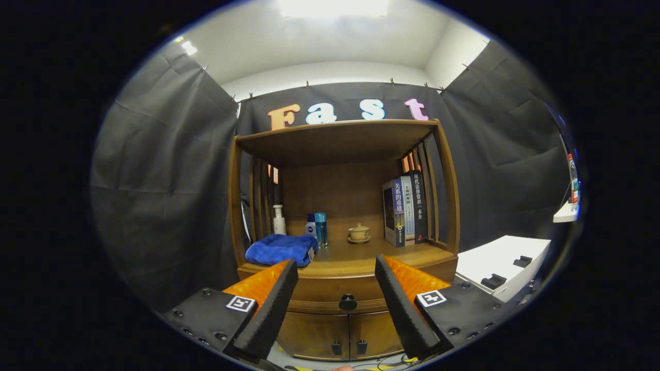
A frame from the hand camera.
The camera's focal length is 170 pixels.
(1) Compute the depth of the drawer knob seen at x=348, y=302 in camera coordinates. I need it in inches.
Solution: 11.3 in
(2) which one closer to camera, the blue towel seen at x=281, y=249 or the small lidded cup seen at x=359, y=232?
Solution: The blue towel
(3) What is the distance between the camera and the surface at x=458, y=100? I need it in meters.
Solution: 1.088 m
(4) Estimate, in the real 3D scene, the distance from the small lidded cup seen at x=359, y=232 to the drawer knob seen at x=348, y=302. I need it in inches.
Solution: 13.4 in
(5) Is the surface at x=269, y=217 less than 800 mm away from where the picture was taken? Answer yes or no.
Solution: Yes
